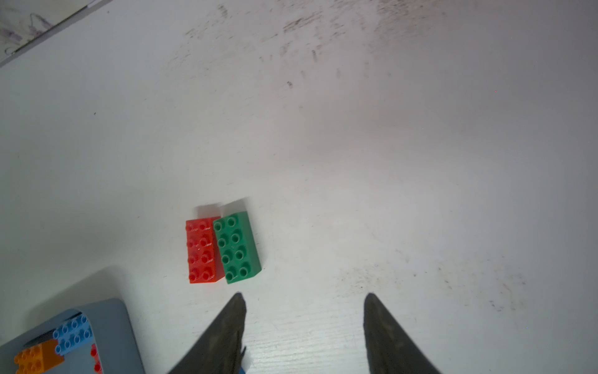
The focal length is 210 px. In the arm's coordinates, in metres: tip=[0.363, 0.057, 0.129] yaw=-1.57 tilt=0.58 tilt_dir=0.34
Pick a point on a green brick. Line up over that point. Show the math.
Green brick: pixel (235, 242)
Going straight down, the gripper lands at: (327, 249)
Gap right in the picture ≈ -0.091 m
Gap up in the picture ≈ 0.006 m
Picture right, in the arm's axes = (cos(yaw), sin(yaw)) = (cos(-1.57), sin(-1.57)) = (0.001, -1.000)
Picture up, in the arm's axes = (-sin(yaw), cos(yaw)) = (1.000, 0.001)
Move = gap right × picture right + gap up × picture up = -0.091 × (0.001, -1.000) + 0.006 × (1.000, 0.001) = (0.006, 0.091) m
New position = tip + move = (0.363, 0.057) + (0.006, 0.091) = (0.369, 0.148) m
Length of the move = √(0.006² + 0.091²) = 0.091 m
Lined up before moving (within 0.02 m)? 0.091 ≥ 0.02, so no
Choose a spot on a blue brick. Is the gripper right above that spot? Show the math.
Blue brick: pixel (73, 334)
Going straight down, the gripper lands at: (327, 249)
Gap right in the picture ≈ -0.300 m
Gap up in the picture ≈ -0.105 m
Picture right, in the arm's axes = (cos(yaw), sin(yaw)) = (cos(-1.57), sin(-1.57)) = (0.001, -1.000)
Picture up, in the arm's axes = (-sin(yaw), cos(yaw)) = (1.000, 0.001)
Move = gap right × picture right + gap up × picture up = -0.300 × (0.001, -1.000) + (-0.105) × (1.000, 0.001) = (-0.105, 0.300) m
New position = tip + move = (0.363, 0.057) + (-0.105, 0.300) = (0.258, 0.357) m
Length of the move = √((-0.105)² + 0.300²) = 0.318 m
Lined up (within 0.02 m)? 0.318 ≥ 0.02, so no
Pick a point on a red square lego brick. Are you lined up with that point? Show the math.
Red square lego brick: pixel (206, 270)
Going straight down, the gripper lands at: (327, 249)
Gap right in the picture ≈ -0.125 m
Gap up in the picture ≈ -0.023 m
Picture right, in the arm's axes = (cos(yaw), sin(yaw)) = (cos(-1.57), sin(-1.57)) = (0.001, -1.000)
Picture up, in the arm's axes = (-sin(yaw), cos(yaw)) = (1.000, 0.001)
Move = gap right × picture right + gap up × picture up = -0.125 × (0.001, -1.000) + (-0.023) × (1.000, 0.001) = (-0.023, 0.125) m
New position = tip + move = (0.363, 0.057) + (-0.023, 0.125) = (0.340, 0.182) m
Length of the move = √((-0.023)² + 0.125²) = 0.127 m
Lined up (within 0.02 m)? 0.127 ≥ 0.02, so no
